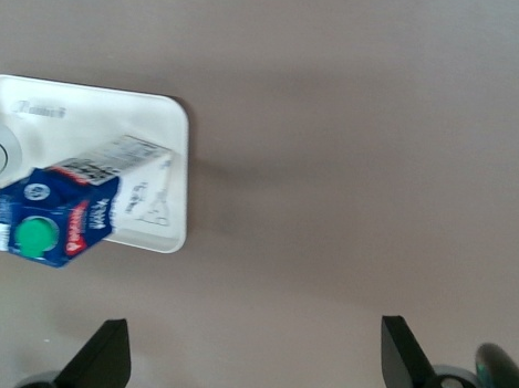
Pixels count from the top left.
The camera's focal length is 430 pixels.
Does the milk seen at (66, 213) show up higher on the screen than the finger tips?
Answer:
Yes.
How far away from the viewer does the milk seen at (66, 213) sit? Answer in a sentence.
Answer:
The milk seen at (66, 213) appears at a camera distance of 39.6cm.
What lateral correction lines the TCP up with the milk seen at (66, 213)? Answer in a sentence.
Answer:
The lateral offset of the milk seen at (66, 213) from the gripper fingertips is 18.8cm left.
